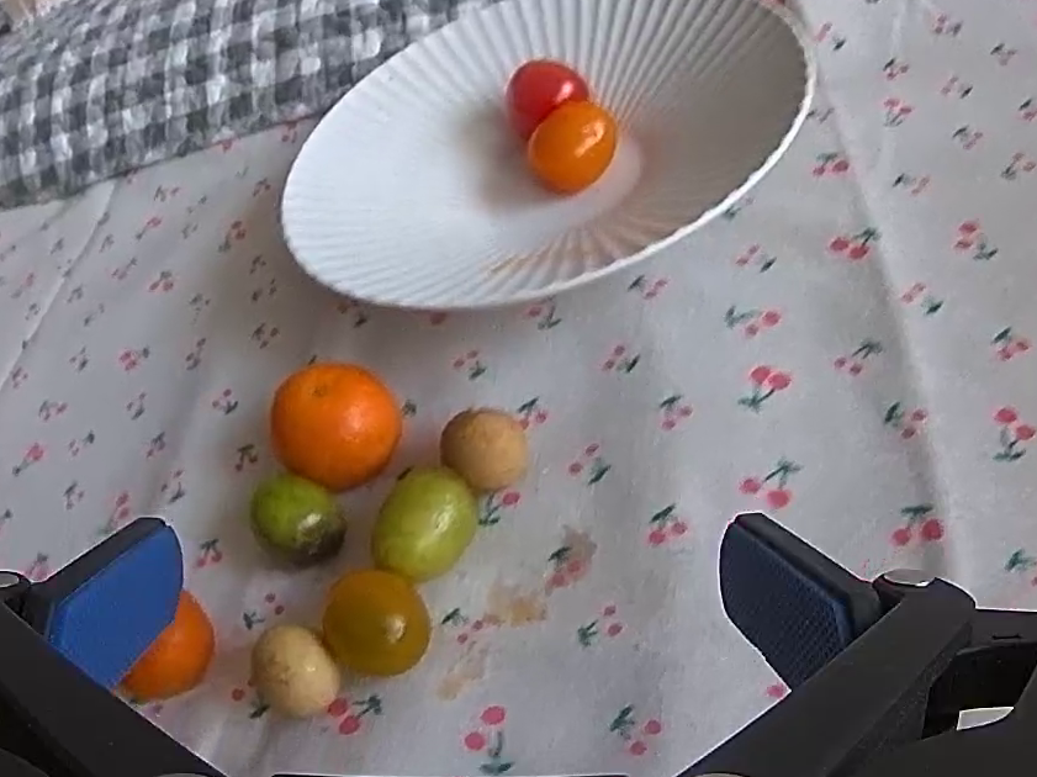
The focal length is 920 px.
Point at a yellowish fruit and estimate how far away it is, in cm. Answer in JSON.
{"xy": [482, 447], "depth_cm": 27.4}
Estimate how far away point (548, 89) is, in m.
0.379
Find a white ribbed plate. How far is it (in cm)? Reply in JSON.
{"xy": [413, 202], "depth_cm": 38.7}
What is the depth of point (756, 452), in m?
0.256
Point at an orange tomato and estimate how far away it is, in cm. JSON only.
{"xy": [571, 146], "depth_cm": 36.0}
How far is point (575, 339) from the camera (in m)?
0.319
